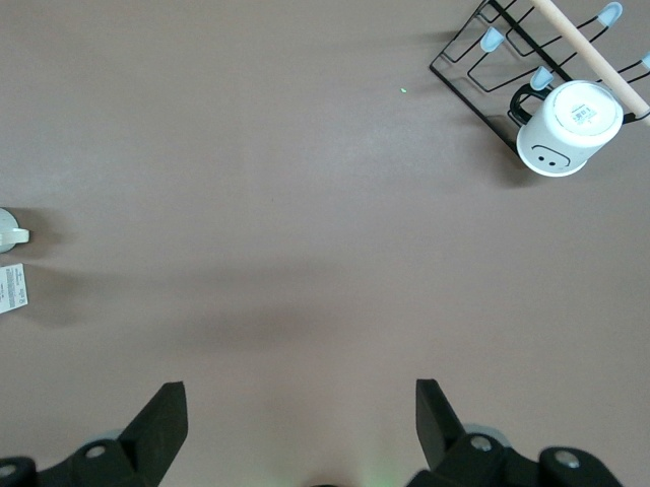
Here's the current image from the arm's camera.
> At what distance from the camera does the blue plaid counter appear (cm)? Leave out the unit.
not found
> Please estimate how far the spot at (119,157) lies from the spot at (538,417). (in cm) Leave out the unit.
81.9
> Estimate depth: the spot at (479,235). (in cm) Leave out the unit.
62.8
